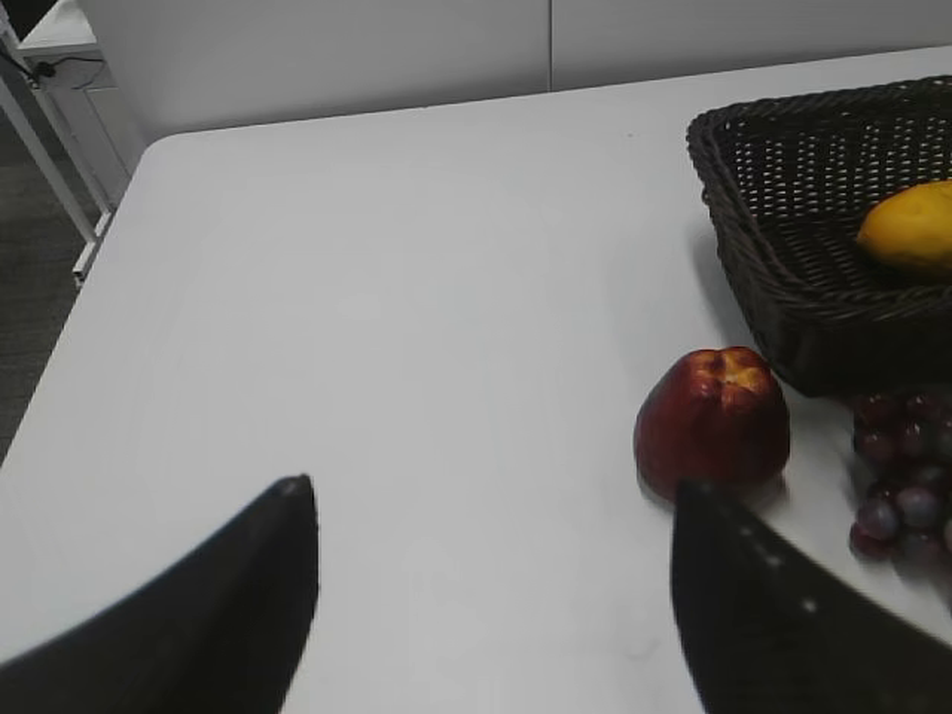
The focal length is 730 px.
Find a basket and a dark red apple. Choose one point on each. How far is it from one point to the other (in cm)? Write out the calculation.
Basket: pixel (766, 290), depth ≈ 37.1 cm
Dark red apple: pixel (713, 421), depth ≈ 34.8 cm
Difference across the image ≈ 7.2 cm
Depth difference = 37.1 - 34.8 = 2.3 cm
Straight-line distance = √(difference across the image² + depth difference²) = √(7.2² + 2.3²) = 7.6 cm
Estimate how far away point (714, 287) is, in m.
0.499
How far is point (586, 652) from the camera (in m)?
0.343
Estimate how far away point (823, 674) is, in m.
0.071
